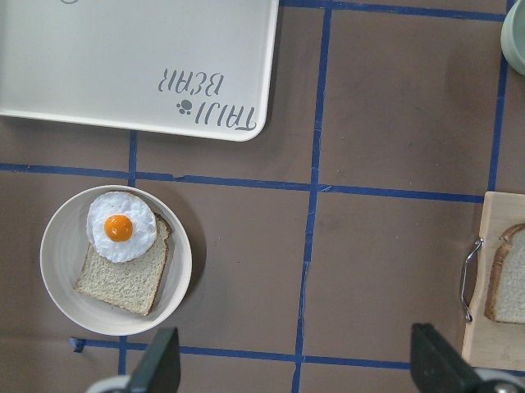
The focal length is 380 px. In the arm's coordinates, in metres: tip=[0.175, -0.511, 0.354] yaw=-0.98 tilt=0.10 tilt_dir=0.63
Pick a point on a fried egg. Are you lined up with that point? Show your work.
Fried egg: pixel (120, 227)
Going straight down, the gripper lands at: (275, 236)
Gap right in the image ≈ -0.195 m
Gap up in the image ≈ 0.019 m
Image right, in the arm's axes = (cos(yaw), sin(yaw)) = (cos(-0.98), sin(-0.98)) = (0.557, -0.830)
Image up, in the arm's axes = (-sin(yaw), cos(yaw)) = (0.830, 0.557)
Move = gap right × image right + gap up × image up = -0.195 × (0.557, -0.830) + 0.019 × (0.830, 0.557) = (-0.093, 0.172) m
Goal = tip + move = (0.175, -0.511) + (-0.093, 0.172) = (0.082, -0.339) m
Distance to move = √((-0.093)² + 0.172²) = 0.196 m
Lined up (within 0.02 m)? 0.196 ≥ 0.02, so no
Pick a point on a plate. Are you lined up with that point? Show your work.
Plate: pixel (64, 241)
Going straight down, the gripper lands at: (275, 236)
Gap right in the image ≈ -0.282 m
Gap up in the image ≈ 0.000 m
Image right, in the arm's axes = (cos(yaw), sin(yaw)) = (cos(-0.98), sin(-0.98)) = (0.557, -0.830)
Image up, in the arm's axes = (-sin(yaw), cos(yaw)) = (0.830, 0.557)
Move = gap right × image right + gap up × image up = -0.282 × (0.557, -0.830) + 0.000 × (0.830, 0.557) = (-0.157, 0.234) m
Goal = tip + move = (0.175, -0.511) + (-0.157, 0.234) = (0.018, -0.277) m
Distance to move = √((-0.157)² + 0.234²) = 0.282 m
Lined up (within 0.02 m)? 0.282 ≥ 0.02, so no
